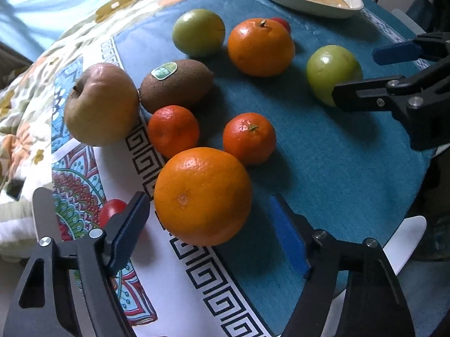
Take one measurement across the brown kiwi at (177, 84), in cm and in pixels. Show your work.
Actual size ≈ 6.3 cm
Edge pixels: (138, 90), (213, 79)
Size in pixels = √((213 − 138)² + (90 − 79)²) = 76 px
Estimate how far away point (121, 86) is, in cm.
13.1
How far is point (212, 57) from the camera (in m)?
0.193
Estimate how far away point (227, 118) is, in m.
0.159
